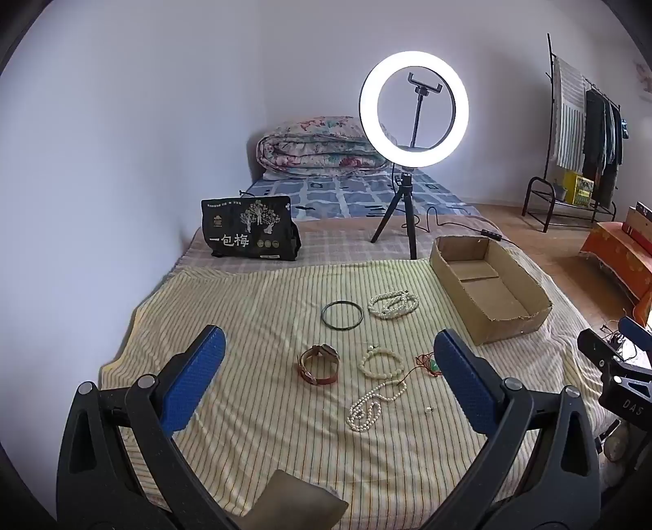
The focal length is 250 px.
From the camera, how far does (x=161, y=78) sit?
0.397 m

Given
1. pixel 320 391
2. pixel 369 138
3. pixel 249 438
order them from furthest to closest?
pixel 369 138
pixel 320 391
pixel 249 438

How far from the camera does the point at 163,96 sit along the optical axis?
1.400 feet

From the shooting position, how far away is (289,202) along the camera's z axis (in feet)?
1.708

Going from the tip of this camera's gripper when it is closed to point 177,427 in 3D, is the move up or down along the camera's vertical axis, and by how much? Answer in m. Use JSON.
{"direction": "down", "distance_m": 0.021}

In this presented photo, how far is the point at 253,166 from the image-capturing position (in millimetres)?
1290

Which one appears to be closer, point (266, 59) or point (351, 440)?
point (351, 440)

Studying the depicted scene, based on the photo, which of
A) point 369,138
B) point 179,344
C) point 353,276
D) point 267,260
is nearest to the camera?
point 179,344

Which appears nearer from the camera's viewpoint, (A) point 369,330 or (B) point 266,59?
(A) point 369,330

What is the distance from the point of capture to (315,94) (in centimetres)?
145.2

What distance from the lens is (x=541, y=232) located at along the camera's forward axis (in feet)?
4.577

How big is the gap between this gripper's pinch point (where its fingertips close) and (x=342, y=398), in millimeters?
216

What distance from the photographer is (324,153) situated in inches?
48.67

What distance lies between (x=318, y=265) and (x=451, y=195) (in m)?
0.841

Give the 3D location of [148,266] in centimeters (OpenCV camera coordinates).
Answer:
(-39.8, 1.8, 45.9)

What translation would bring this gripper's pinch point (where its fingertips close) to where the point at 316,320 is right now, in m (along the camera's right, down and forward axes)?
(-0.019, 0.070, 0.283)

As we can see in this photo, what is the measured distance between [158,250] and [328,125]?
100.3 cm

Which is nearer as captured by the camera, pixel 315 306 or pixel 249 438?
pixel 249 438

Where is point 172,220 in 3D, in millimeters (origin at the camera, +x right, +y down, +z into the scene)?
(-402, -97, 560)

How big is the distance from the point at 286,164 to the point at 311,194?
0.331m

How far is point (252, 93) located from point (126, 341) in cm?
134.1

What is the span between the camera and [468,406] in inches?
2.63

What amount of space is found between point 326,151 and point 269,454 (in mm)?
1279

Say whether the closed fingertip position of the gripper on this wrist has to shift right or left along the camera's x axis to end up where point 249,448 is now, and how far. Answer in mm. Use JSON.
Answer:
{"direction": "left", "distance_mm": 92}

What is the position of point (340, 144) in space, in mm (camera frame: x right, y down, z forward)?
(66, -582, 1208)

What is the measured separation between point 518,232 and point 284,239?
1688mm

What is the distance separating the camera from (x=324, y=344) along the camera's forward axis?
0.339m
